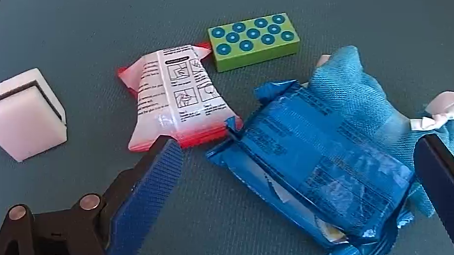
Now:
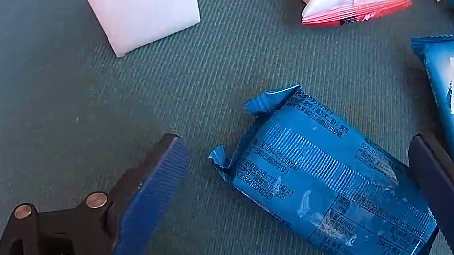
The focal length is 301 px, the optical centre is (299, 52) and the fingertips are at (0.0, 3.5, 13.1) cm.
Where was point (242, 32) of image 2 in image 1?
[95, 152]
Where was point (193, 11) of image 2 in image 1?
[59, 134]
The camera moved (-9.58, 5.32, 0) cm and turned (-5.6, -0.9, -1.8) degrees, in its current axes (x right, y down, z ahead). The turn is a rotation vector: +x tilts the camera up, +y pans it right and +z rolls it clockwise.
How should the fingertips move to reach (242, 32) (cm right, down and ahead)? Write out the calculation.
Same point in image 1: (95, 152)
Lens distortion: too large to triangulate
Depth by eye: about 15.5 cm
Right of the camera = (x - centre x) * depth / focal length = (242 - 299) * 15.5 / 301 = -2.9 cm
Down from the camera = (y - centre y) * depth / focal length = (32 - 52) * 15.5 / 301 = -1.0 cm
From the fingertips = (right, down, depth) - fingertips = (-2.9, -1.0, 15.5) - (0.0, 3.5, 13.1) = (-2.9, -4.5, 2.4) cm
If I closed now, would that point be between the fingertips? no
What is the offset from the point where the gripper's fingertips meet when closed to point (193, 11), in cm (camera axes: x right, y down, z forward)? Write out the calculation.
Same point in image 1: (59, 134)
Lens distortion: too large to triangulate
Depth by eye: about 14.4 cm
Right of the camera: about -5.3 cm
Down from the camera: about -2.0 cm
From the fingertips = (right, down, depth) - fingertips = (-5.3, -2.0, 14.4) - (0.0, 3.5, 13.1) = (-5.3, -5.5, 1.3) cm
If I closed now, would that point be between the fingertips? no
